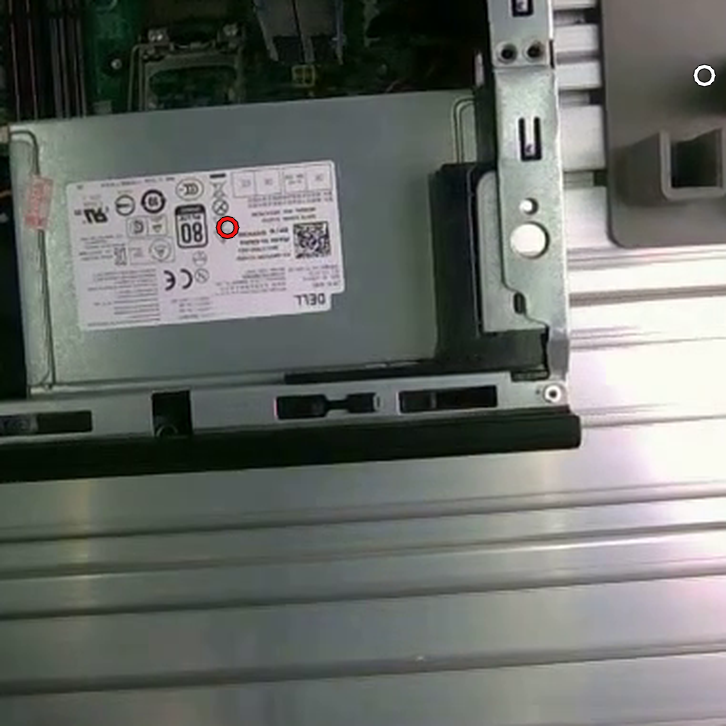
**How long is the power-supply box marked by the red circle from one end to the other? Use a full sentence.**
End to end, the power-supply box marked by the red circle spans about 11.8 cm.

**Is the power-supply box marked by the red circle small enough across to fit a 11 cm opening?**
yes

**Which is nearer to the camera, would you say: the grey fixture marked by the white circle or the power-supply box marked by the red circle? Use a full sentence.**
Between the power-supply box marked by the red circle and the grey fixture marked by the white circle, the nearer to the camera turns out to be the power-supply box.

